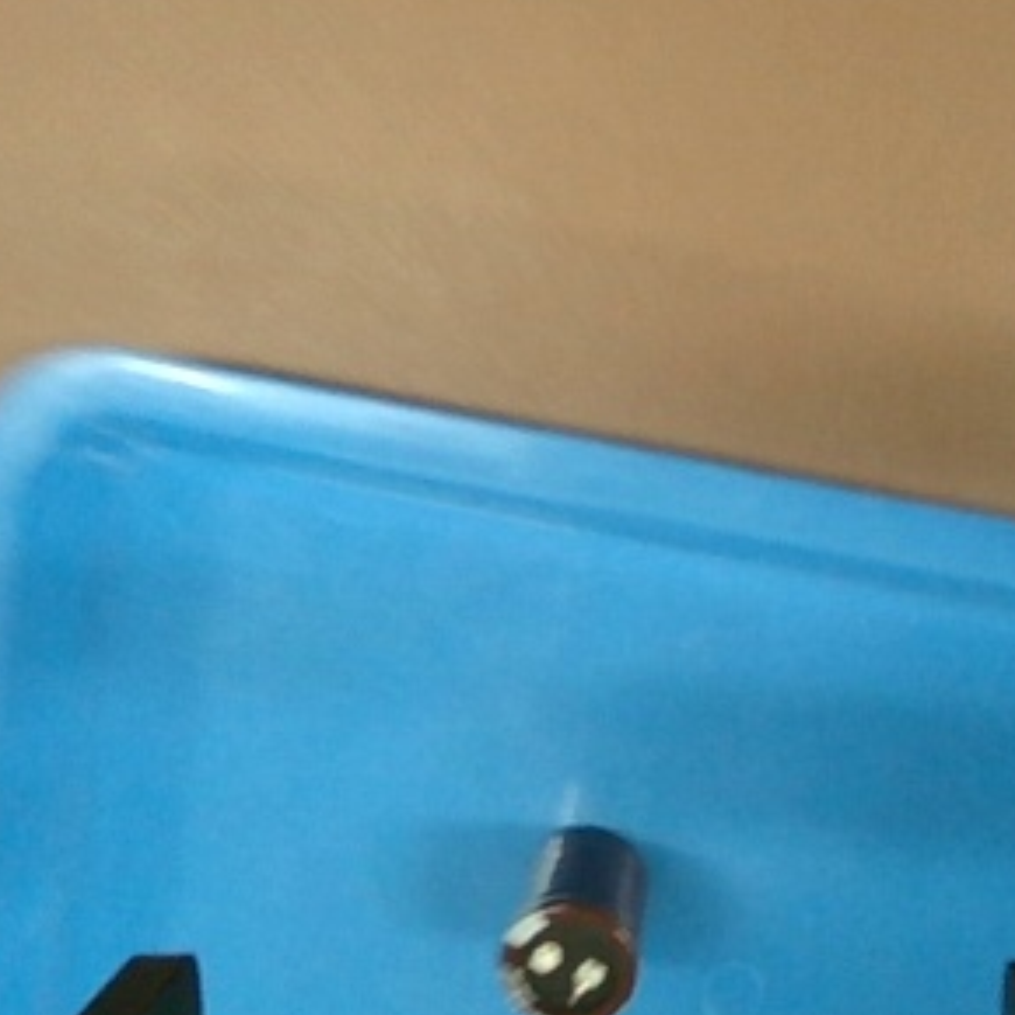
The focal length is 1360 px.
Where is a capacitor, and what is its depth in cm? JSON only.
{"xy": [572, 946], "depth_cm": 28.8}
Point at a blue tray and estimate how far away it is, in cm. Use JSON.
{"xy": [292, 656], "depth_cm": 32.5}
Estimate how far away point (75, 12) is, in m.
0.305
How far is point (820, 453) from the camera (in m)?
0.317
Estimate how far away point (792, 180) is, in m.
0.308
